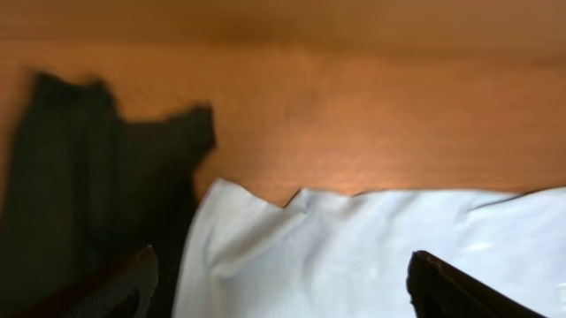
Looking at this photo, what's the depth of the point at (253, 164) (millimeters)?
268 millimetres.
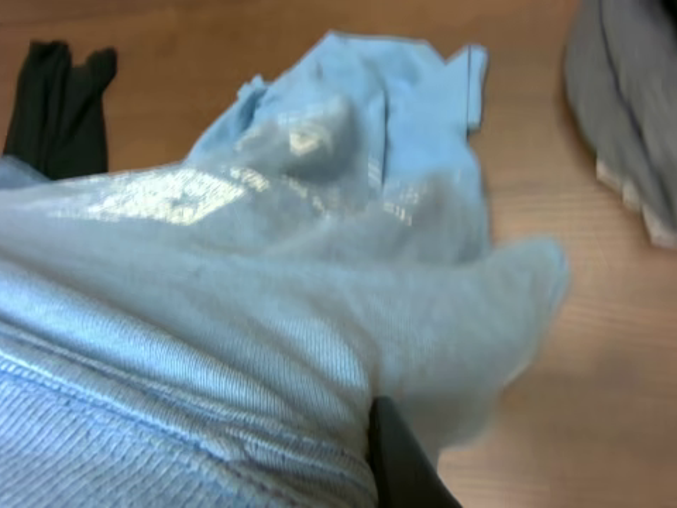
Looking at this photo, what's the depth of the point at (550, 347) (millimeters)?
428 millimetres.
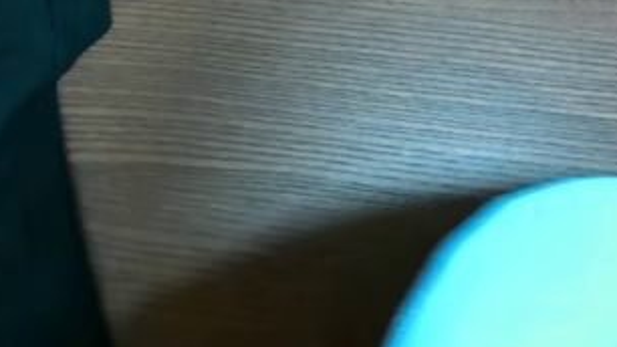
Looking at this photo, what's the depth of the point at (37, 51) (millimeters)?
273 millimetres.
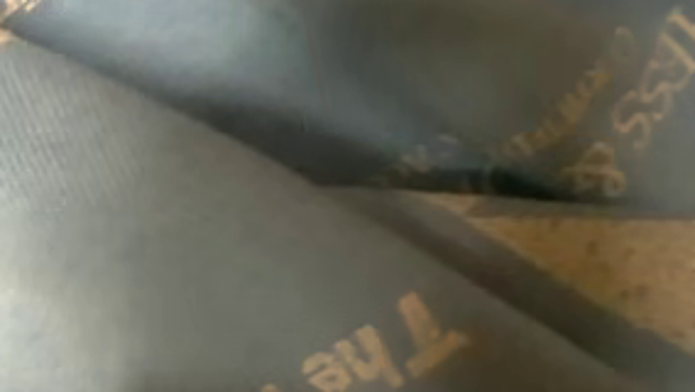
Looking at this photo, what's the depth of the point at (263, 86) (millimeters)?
98 millimetres.
